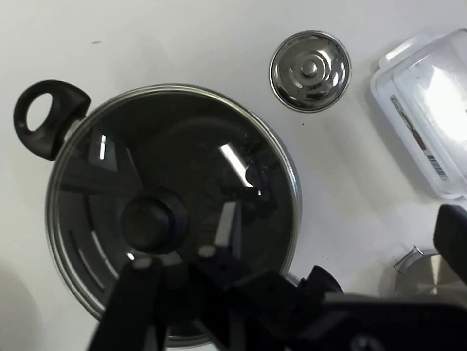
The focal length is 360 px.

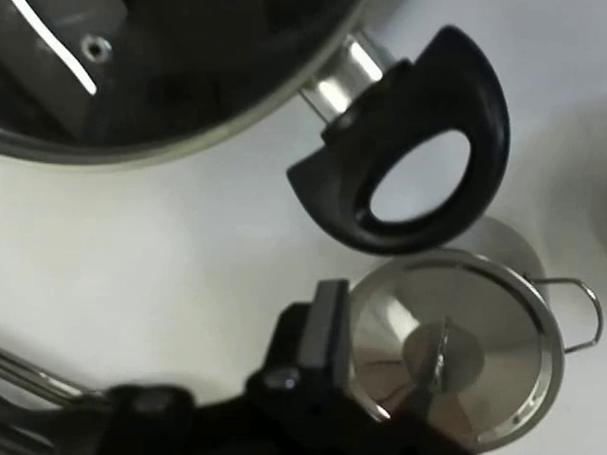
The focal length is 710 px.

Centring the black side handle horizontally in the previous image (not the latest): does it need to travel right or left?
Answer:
right
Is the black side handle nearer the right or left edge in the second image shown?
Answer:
right
